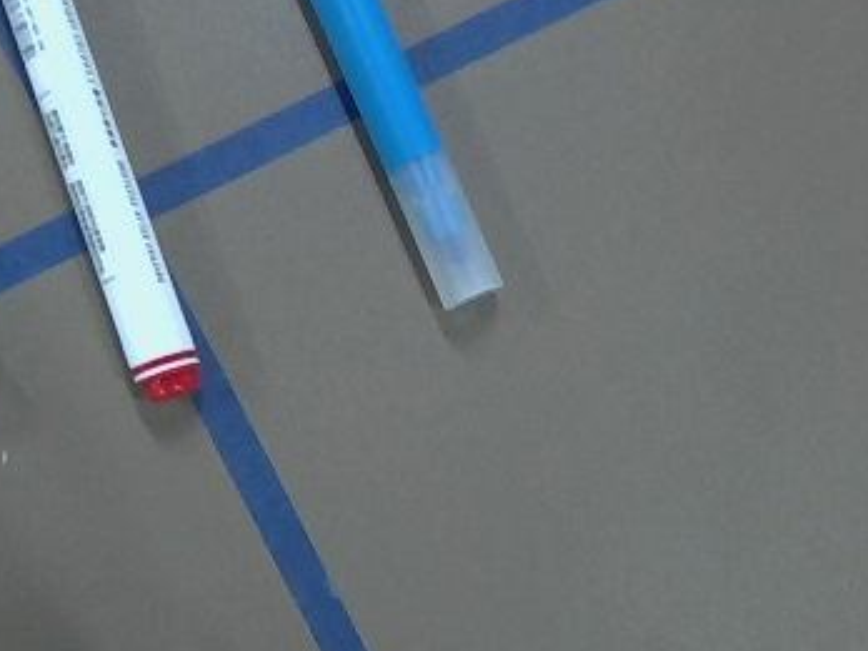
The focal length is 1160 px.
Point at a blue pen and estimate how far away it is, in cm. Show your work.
Pixel: (413, 156)
Edges: (347, 81), (404, 55)
Size in pixels = sqrt((404 - 347)^2 + (81 - 55)^2) = 63 px
Real size: about 1.5 cm
Depth = focal length * real size / size in pixels = 1160 * 1.5 / 63 = 27.6 cm
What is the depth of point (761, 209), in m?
0.29
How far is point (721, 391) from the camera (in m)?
0.29
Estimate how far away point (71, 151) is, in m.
0.26
